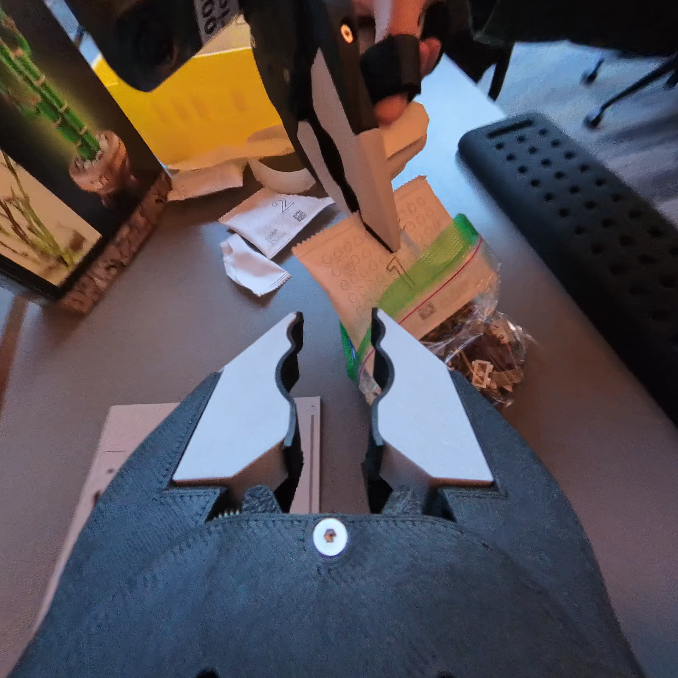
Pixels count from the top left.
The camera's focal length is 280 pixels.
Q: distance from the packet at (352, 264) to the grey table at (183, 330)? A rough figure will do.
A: roughly 19 centimeters
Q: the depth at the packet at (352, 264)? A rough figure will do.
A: roughly 17 centimeters
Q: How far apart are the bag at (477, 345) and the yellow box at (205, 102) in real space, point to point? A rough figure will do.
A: roughly 38 centimeters
